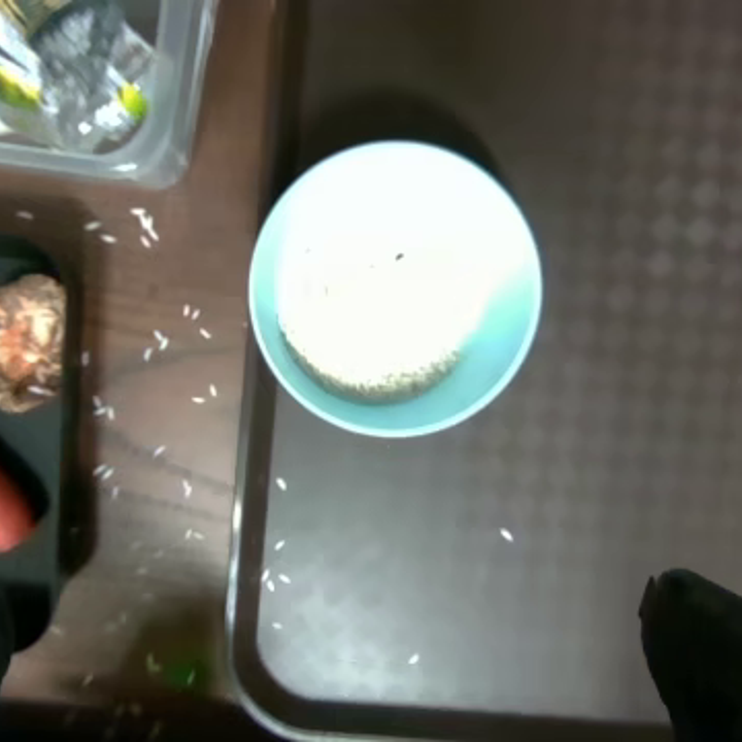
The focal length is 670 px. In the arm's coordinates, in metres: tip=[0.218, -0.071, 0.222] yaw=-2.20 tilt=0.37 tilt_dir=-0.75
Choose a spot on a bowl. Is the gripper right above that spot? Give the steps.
Bowl: pixel (402, 192)
Spot straight below the gripper: (305, 416)
Gap right in the picture: about 0.041 m
Gap up in the picture: about 0.094 m
Picture right, in the arm's axes = (cos(yaw), sin(yaw)) = (cos(-2.20), sin(-2.20)) = (-0.589, -0.808)
Picture up, in the arm's axes = (-sin(yaw), cos(yaw)) = (0.808, -0.589)
Move = gap right * picture right + gap up * picture up = 0.041 * (-0.589, -0.808) + 0.094 * (0.808, -0.589) = (0.052, -0.088) m
Target = tip + move = (0.218, -0.071) + (0.052, -0.088) = (0.270, -0.159) m
Distance to move = sqrt(0.052^2 + (-0.088)^2) = 0.102 m
Lined up (within 0.02 m)? 0.102 >= 0.02, so no
